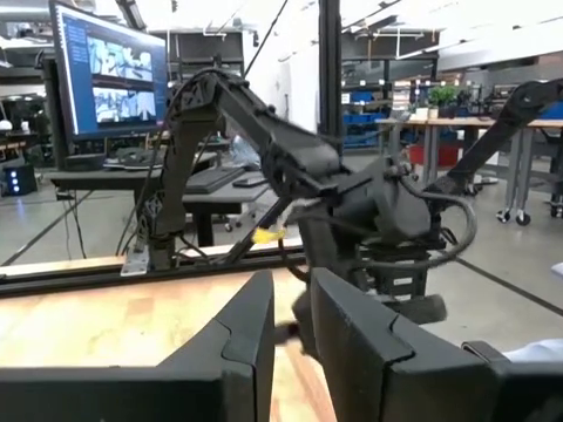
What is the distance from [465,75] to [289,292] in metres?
6.027

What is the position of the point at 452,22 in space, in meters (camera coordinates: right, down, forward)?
(2.361, -2.619, 5.459)

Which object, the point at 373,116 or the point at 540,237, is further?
the point at 373,116

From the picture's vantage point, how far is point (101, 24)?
1.284 metres

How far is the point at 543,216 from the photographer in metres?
3.880

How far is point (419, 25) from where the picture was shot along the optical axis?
5473 millimetres

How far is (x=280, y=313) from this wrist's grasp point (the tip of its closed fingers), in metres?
0.531

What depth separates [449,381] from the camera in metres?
0.044

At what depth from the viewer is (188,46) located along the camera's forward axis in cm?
519.3

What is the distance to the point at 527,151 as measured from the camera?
11.788 ft

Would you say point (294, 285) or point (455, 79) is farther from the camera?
point (455, 79)

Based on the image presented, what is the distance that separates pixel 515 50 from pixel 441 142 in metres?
2.064

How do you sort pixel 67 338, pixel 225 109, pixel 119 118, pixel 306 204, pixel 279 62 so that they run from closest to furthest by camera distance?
pixel 306 204 → pixel 225 109 → pixel 67 338 → pixel 119 118 → pixel 279 62

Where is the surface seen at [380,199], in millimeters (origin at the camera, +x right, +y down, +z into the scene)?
(83, -9, 330)

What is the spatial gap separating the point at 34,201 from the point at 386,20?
216.85 inches

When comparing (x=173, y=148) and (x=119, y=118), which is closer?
(x=173, y=148)

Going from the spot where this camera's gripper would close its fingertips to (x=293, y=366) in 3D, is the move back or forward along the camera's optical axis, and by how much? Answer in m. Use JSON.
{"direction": "forward", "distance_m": 0.381}

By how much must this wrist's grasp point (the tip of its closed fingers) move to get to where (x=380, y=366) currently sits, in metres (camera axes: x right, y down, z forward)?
(0.014, 0.004, -0.049)

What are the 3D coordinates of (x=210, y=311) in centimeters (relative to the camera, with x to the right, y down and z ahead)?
(-12.0, 16.9, 63.1)

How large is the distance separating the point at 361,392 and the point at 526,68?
21.360 feet

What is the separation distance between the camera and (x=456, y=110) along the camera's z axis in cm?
454.7

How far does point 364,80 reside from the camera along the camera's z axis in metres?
5.599

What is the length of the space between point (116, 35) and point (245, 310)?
61.92 inches

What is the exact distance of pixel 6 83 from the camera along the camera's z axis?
16.797 ft

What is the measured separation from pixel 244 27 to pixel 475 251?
13.469 ft

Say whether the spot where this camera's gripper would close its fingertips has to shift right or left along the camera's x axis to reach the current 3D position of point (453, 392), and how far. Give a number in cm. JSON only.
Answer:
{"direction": "right", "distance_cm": 1.7}

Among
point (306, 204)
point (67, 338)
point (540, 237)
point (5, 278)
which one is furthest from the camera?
point (540, 237)
